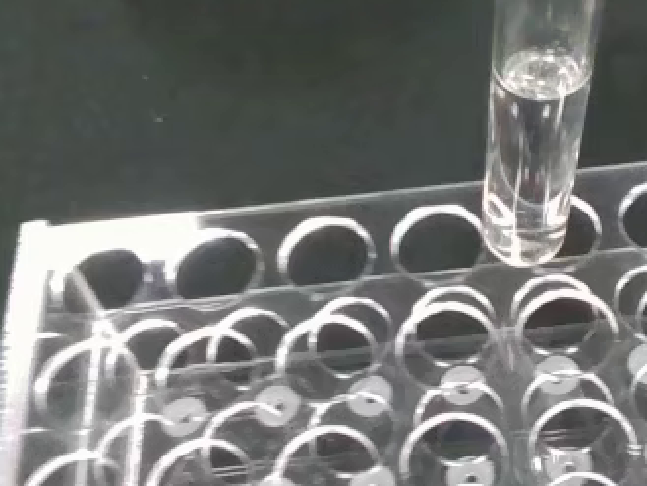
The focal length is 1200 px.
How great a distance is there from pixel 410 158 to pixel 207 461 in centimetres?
10.9

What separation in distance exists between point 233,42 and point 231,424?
0.455 ft

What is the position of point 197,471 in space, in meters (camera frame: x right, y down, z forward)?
(-0.030, 0.056, 0.300)

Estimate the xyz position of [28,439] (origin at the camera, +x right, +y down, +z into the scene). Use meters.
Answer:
(-0.057, 0.038, 0.242)

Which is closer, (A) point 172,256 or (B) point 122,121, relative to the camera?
(A) point 172,256

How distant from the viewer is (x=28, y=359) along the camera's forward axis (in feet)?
0.816

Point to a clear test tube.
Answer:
[543, 56]

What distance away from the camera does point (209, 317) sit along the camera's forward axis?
0.263 metres

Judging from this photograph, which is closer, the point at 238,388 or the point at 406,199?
the point at 406,199

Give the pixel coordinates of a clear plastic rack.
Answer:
(520, 431)

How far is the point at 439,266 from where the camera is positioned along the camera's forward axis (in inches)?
12.97

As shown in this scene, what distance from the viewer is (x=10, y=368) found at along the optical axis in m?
0.247

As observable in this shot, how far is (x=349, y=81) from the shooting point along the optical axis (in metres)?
0.372

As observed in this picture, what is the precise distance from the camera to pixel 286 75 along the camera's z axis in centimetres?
37.7

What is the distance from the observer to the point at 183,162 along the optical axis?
0.364m

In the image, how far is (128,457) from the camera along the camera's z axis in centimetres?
29.3

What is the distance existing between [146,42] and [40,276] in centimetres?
15.3

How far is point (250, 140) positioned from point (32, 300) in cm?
12.3

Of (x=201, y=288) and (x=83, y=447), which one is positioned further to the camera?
(x=201, y=288)
